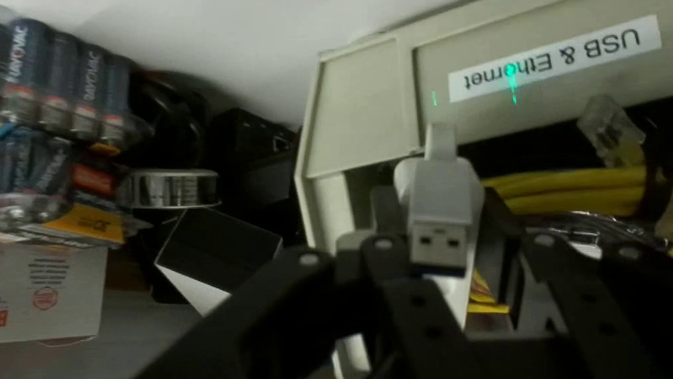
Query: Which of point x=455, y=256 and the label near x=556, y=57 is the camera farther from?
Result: the label near x=556, y=57
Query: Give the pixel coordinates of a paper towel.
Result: not visible
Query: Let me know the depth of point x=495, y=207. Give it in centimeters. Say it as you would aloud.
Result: fifteen centimetres
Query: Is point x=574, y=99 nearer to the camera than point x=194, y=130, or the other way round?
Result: point x=574, y=99
